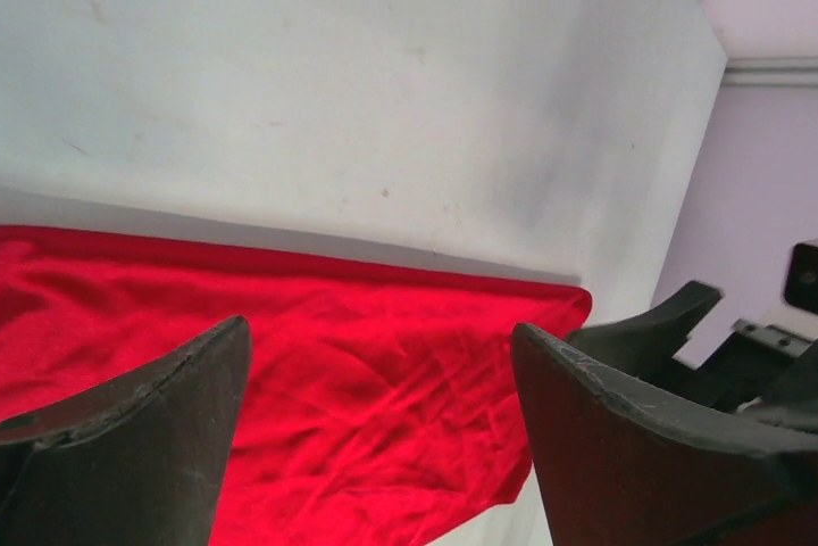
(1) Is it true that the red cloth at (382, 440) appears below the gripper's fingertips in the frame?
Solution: Yes.
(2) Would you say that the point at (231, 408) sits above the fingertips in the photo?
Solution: No.
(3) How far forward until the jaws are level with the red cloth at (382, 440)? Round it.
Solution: About 4 cm.
